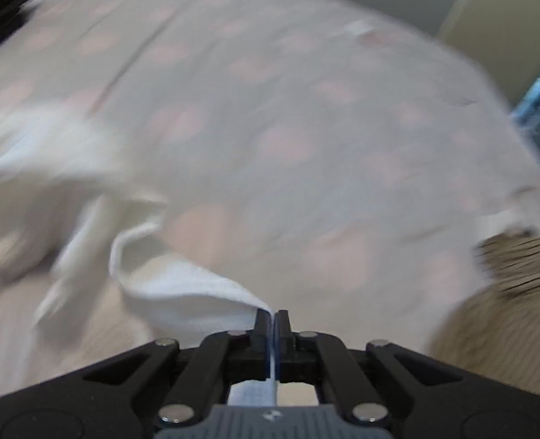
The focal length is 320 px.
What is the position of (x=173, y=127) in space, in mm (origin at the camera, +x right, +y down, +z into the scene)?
(-121, -117, 394)

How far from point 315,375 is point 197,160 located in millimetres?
321

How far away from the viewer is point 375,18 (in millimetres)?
904

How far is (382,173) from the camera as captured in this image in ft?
1.43

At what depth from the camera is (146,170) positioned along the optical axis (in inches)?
13.68

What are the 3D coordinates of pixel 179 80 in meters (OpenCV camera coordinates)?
(-0.136, -0.208, 0.451)

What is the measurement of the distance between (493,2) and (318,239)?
1.99 metres

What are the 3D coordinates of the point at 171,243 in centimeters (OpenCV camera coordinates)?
(-9.5, 2.3, 30.7)

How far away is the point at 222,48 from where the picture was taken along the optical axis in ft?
1.75

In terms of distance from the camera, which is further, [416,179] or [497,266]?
[416,179]

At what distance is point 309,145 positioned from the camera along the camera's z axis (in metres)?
0.43

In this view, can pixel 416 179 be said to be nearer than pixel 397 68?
Yes

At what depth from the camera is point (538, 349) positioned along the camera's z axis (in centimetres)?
26.4

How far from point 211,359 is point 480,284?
422 mm

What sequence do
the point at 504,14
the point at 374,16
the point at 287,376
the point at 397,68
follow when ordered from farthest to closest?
the point at 504,14 → the point at 374,16 → the point at 397,68 → the point at 287,376

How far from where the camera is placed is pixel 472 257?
15.58 inches

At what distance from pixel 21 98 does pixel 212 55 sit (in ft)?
1.06

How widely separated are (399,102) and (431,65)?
0.37 m

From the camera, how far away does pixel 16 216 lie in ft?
0.67

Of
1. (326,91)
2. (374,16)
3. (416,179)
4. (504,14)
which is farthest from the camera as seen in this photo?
(504,14)

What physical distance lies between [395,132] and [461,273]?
25.5 cm

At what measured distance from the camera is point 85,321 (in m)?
0.21

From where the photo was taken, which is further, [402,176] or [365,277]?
[402,176]
